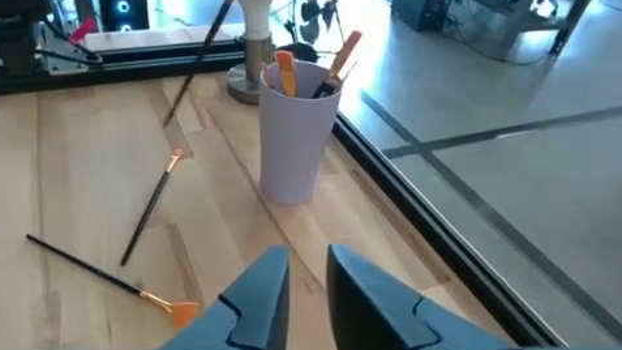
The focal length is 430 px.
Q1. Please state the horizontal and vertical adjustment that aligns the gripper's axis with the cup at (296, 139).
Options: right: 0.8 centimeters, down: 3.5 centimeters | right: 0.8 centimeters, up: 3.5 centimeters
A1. right: 0.8 centimeters, down: 3.5 centimeters

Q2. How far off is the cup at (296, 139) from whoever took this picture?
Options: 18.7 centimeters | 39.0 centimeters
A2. 39.0 centimeters

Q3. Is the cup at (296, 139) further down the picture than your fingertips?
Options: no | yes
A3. no

